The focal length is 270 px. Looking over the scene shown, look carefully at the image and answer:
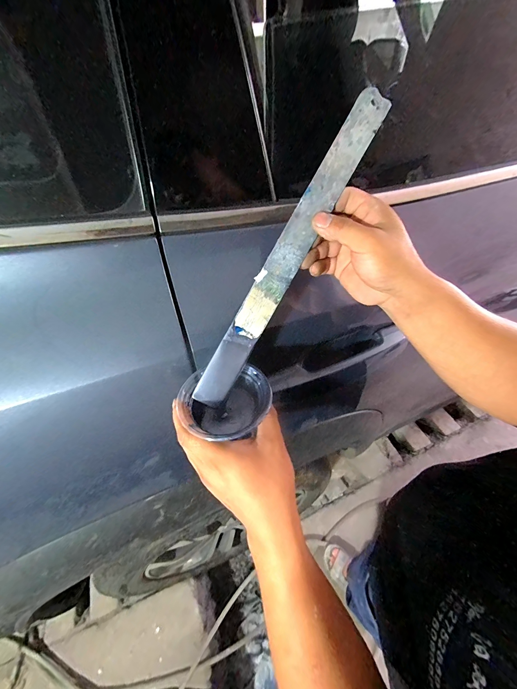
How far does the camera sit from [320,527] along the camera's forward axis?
1191mm

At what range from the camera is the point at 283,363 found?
1.157 feet

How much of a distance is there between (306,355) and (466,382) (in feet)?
0.58

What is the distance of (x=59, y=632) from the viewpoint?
1.03m

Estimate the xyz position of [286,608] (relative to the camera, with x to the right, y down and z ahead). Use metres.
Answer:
(0.023, 0.218, 0.223)

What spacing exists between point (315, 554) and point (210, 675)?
0.52 meters

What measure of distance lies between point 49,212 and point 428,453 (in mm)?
1626

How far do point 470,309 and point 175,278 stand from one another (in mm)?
308

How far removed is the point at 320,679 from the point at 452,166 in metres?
1.78

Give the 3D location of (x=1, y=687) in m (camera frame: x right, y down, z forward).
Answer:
(-0.913, 1.219, 0.956)

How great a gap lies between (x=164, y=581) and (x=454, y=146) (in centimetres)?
201.4

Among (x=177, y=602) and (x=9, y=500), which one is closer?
(x=9, y=500)

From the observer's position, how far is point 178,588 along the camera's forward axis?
40.74 inches

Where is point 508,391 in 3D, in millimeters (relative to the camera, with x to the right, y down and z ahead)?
(261, 49, 281)

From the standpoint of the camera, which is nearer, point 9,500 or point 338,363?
point 338,363

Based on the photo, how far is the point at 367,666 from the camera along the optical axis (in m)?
0.24

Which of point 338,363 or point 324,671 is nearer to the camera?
point 324,671

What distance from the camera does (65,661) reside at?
3.255 feet

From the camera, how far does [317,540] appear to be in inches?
45.41

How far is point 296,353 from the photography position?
35.6 cm

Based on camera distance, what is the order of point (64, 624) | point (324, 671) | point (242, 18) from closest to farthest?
point (324, 671) → point (242, 18) → point (64, 624)

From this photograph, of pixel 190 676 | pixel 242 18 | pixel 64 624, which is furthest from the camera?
pixel 64 624

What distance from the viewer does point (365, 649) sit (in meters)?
0.26
